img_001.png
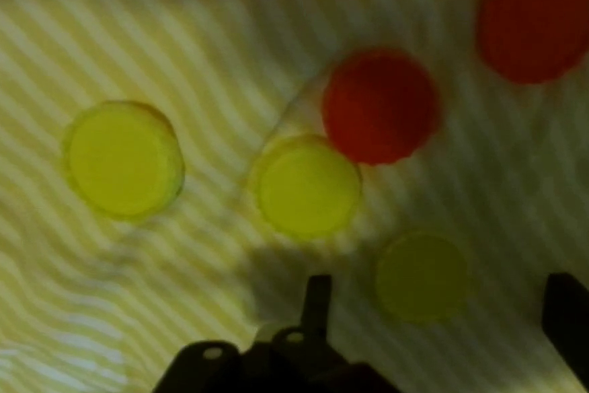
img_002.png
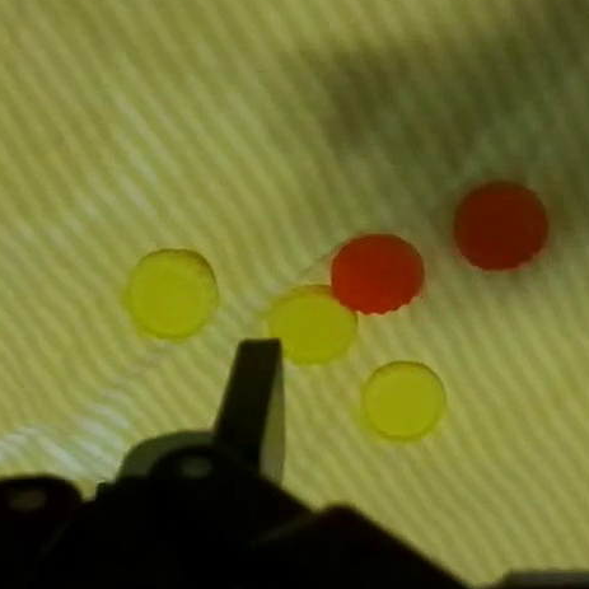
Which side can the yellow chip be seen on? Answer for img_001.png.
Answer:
right
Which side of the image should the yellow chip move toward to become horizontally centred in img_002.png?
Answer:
right
